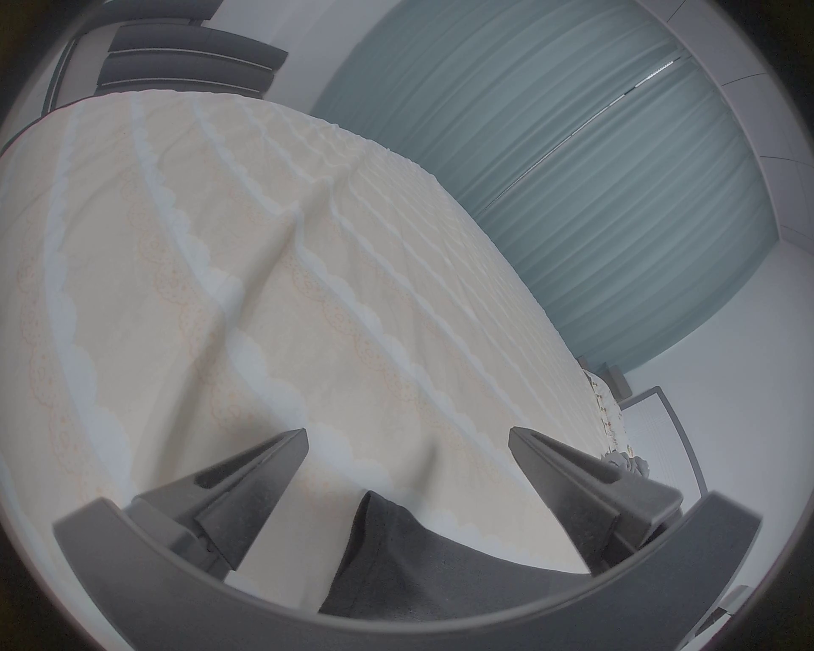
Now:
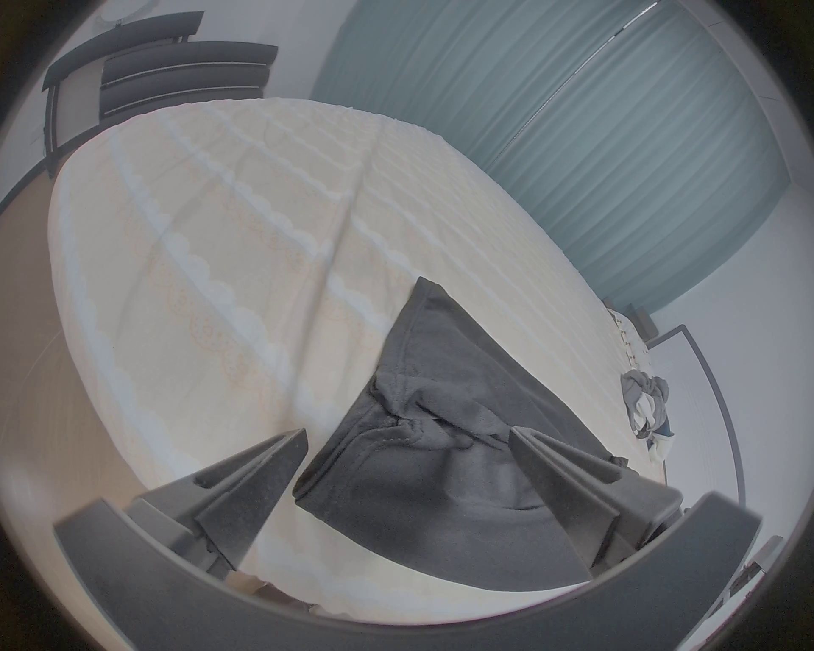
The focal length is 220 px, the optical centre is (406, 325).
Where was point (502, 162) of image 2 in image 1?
[492, 212]
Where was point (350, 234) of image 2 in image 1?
[218, 401]
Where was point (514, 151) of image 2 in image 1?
[507, 201]
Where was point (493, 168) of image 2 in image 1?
[483, 216]
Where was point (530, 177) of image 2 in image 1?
[519, 230]
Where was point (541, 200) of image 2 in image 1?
[527, 254]
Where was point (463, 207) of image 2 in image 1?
[455, 276]
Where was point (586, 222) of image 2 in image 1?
[571, 280]
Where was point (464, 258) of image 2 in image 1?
[454, 388]
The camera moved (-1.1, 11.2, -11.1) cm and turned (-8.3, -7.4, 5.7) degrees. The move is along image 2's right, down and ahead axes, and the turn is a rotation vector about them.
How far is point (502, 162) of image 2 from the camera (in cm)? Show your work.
Match in image 1: (492, 212)
Lens distortion: too large to triangulate
Estimated depth: about 116.3 cm
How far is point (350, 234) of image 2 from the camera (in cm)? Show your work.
Match in image 1: (218, 401)
Lens distortion: too large to triangulate
Estimated depth: about 19.3 cm
